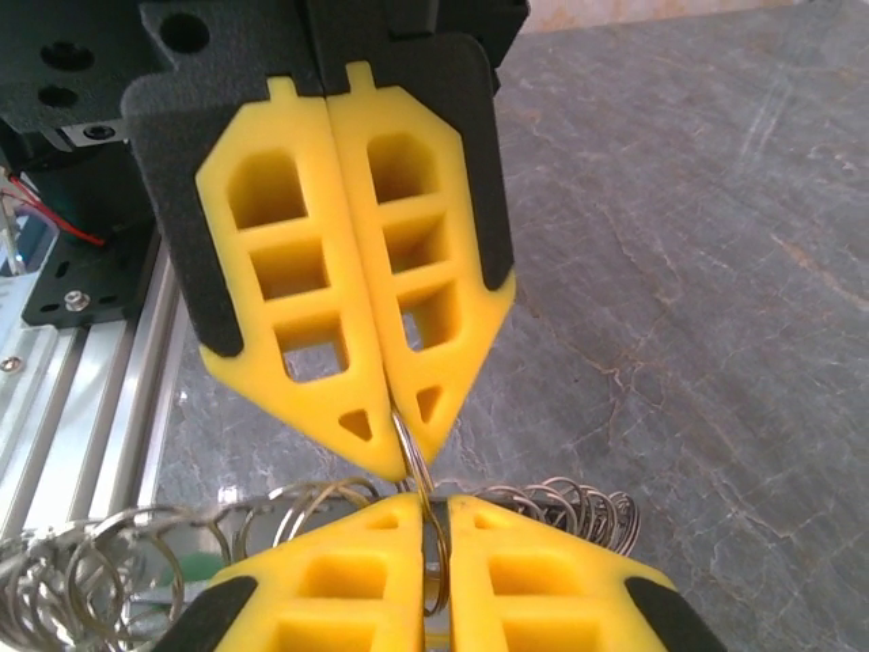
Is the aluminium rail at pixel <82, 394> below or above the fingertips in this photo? above
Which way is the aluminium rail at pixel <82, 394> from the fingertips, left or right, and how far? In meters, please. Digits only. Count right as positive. -0.203
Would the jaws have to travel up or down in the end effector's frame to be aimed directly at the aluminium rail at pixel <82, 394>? down
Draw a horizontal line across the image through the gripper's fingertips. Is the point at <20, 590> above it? no
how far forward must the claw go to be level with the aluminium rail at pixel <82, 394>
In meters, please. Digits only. 0.181
